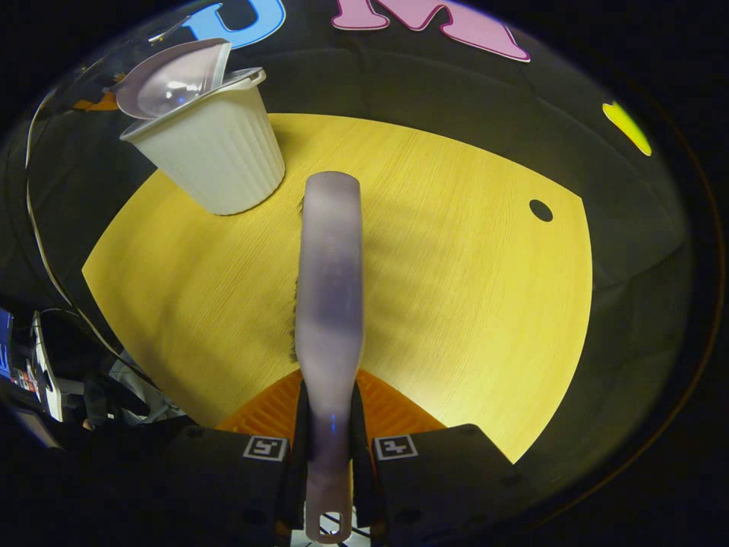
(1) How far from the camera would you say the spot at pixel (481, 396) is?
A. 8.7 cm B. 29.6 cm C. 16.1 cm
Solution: C
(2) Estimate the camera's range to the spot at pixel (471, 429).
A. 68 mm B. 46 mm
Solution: A
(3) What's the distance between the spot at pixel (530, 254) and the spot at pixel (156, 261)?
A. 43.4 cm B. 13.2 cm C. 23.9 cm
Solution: A
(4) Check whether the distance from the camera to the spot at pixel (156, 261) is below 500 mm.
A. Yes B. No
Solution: A
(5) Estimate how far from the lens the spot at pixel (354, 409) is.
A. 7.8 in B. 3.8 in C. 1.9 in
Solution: B
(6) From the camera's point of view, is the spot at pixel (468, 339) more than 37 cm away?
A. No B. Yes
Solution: A
